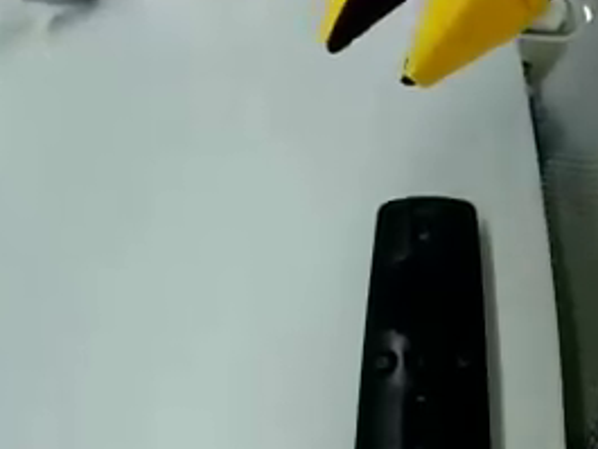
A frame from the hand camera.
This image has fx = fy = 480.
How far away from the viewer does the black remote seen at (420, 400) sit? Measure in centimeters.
11.2 centimeters.
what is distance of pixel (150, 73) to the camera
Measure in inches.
12.4 inches.
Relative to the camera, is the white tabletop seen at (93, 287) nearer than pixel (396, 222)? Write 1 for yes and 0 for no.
0
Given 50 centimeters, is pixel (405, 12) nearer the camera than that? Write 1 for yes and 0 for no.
1
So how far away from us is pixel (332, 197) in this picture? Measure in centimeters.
20.2 centimeters.
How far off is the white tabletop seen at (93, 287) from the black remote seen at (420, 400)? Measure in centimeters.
14.7 centimeters.
